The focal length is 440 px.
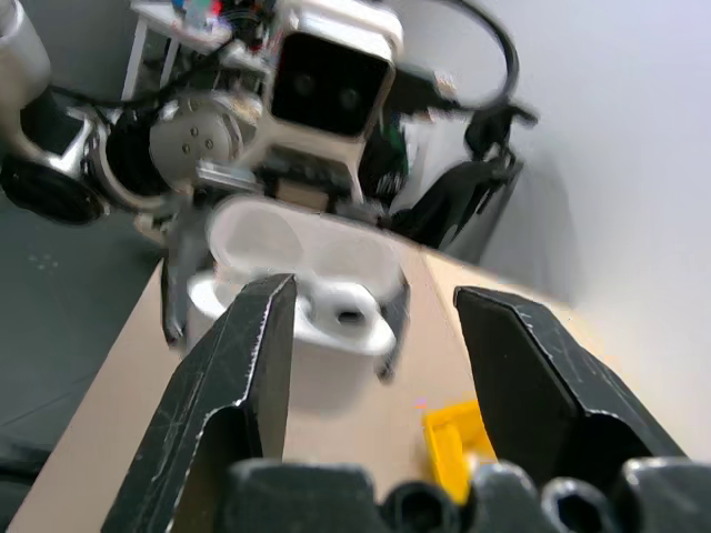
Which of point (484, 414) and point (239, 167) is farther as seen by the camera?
point (239, 167)

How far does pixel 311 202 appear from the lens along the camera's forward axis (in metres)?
0.172

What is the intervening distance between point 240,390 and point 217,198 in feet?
0.354

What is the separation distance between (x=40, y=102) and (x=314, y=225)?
25.1 centimetres

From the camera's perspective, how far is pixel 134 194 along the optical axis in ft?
1.034

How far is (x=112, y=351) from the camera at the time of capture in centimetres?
33.0

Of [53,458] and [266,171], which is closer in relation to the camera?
[266,171]

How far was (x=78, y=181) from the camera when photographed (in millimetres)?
291

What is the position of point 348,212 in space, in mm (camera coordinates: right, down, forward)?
(-1, -20, 170)

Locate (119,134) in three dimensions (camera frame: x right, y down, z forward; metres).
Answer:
(-0.155, -0.087, 0.292)

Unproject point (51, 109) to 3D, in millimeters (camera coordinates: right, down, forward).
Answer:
(-194, -100, 281)

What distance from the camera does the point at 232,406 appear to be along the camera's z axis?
0.193 feet

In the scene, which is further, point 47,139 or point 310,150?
point 47,139

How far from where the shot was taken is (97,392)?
29.7 centimetres

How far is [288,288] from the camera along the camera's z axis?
10.1 centimetres

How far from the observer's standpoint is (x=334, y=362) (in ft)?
0.377

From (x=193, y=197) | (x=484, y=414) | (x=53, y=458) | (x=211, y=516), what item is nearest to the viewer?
(x=211, y=516)

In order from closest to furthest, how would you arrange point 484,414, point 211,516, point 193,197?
point 211,516, point 484,414, point 193,197

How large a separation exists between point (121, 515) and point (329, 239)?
83 mm

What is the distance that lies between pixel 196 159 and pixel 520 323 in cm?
25.2

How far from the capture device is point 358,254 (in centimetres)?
12.3

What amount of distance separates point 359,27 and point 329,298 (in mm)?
103

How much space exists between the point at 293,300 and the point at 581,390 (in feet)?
0.216
